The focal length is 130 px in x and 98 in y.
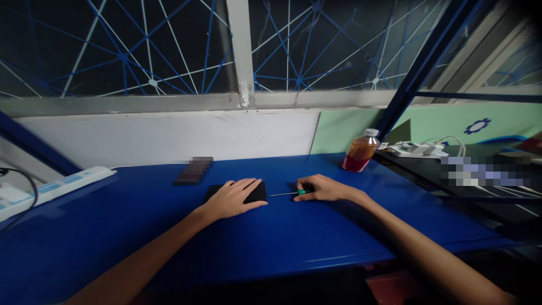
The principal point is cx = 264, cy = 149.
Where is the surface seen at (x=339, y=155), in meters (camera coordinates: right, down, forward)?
(0.321, 0.033, 0.555)

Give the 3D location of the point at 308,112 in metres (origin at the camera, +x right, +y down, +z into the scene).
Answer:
(0.153, -0.165, 0.445)

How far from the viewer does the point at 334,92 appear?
0.51 metres

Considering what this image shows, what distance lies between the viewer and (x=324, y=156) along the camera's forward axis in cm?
54.3

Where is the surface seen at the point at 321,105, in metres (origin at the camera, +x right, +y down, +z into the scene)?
(0.224, -0.225, 0.510)

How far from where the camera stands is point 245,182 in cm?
35.6

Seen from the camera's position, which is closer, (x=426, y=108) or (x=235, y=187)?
(x=235, y=187)

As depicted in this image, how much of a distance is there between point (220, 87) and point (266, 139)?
0.28 m

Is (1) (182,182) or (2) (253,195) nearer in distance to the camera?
(2) (253,195)

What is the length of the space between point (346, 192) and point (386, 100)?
560mm

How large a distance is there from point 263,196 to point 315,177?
140mm

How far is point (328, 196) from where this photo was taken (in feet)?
0.90

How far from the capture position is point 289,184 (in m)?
0.38

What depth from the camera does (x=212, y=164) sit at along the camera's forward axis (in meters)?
0.52

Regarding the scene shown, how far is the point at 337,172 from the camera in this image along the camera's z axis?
48.8 cm

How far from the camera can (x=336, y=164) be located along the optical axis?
1.651 ft

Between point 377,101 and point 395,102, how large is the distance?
0.417 feet

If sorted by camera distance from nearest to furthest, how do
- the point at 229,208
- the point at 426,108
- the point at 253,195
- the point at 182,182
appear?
the point at 229,208 < the point at 253,195 < the point at 182,182 < the point at 426,108

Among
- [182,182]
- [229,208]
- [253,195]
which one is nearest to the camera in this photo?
[229,208]

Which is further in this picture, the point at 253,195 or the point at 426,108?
the point at 426,108

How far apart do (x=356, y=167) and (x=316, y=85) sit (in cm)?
41.3

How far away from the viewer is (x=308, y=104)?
506mm

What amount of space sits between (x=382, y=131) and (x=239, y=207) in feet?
1.95
